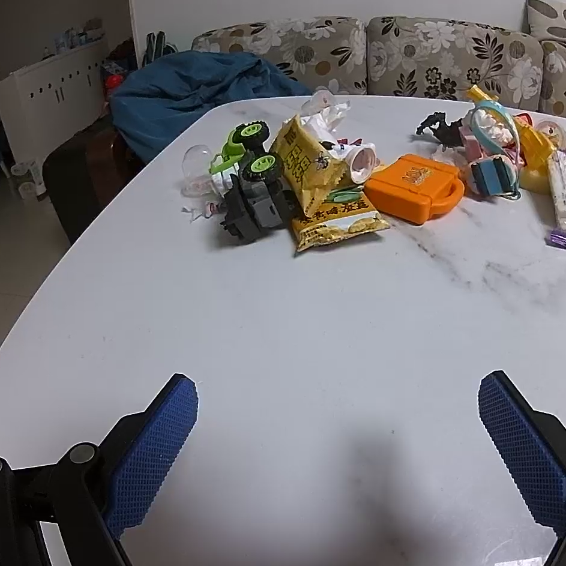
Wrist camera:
To pick up the flat orange case located at x=412, y=188, how wide is it across? Report lengths in centimeters. No need to be exact.
=> 7 cm
Estimate the distance that separates the glossy white marble-veined worktop located at x=337, y=320 and the flat orange case located at x=412, y=188. Report lengths in centimeters. No need to be exact.
=> 13 cm
Distance between the floral upholstered sofa located at x=457, y=54 and the crinkled yellow snack bag located at x=322, y=188 please
Report lengths in centimeters. No need to be exact.
=> 142 cm
